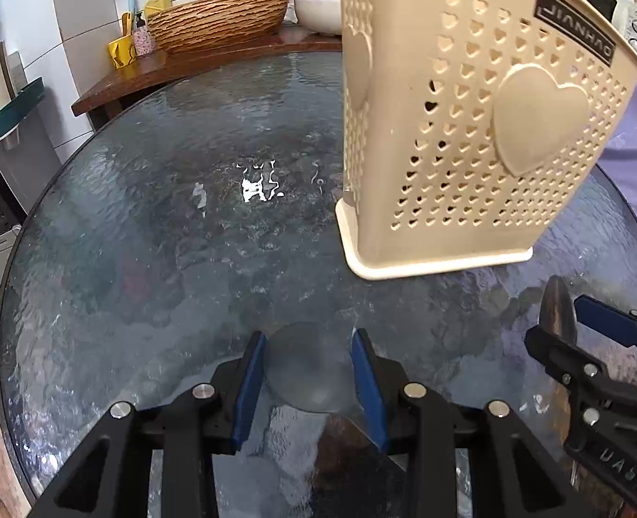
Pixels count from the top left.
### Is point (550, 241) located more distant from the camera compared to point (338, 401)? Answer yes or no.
Yes

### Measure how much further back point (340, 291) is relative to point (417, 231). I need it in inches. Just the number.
0.9

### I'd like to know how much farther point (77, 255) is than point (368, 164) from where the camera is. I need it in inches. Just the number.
2.4

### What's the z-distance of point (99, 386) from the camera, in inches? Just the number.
4.3

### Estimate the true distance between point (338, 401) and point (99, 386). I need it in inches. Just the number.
5.0

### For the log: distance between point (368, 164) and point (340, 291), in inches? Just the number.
2.8

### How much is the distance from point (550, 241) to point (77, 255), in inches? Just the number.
14.5

